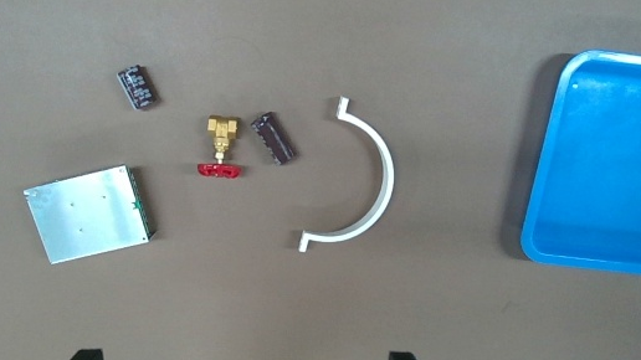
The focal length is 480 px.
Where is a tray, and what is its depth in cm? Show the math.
Location: (599, 204)
Edge pixels: (593, 268), (617, 52)
Size in pixels = √((617 - 593)² + (268 - 52)²) = 217 px
Physical size ≈ 26.6 cm
Depth = focal length × physical size / size in pixels = 480 × 26.6 / 217 = 58.8 cm
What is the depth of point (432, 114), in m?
0.595
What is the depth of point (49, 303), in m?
0.651
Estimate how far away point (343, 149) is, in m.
0.604
